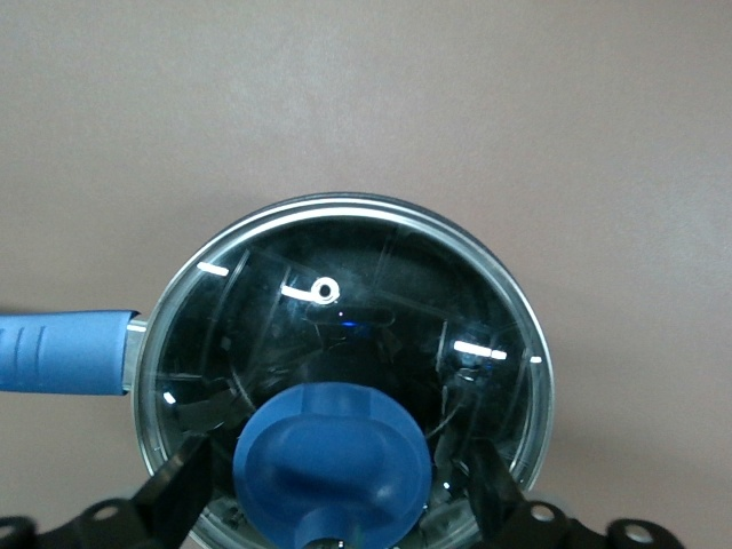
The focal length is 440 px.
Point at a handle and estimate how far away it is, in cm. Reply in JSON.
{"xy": [70, 353], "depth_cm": 18.4}
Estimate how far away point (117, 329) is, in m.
0.19
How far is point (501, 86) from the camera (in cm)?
24.5
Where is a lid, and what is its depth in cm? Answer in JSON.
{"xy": [361, 291], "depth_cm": 17.2}
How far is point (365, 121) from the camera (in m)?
0.25
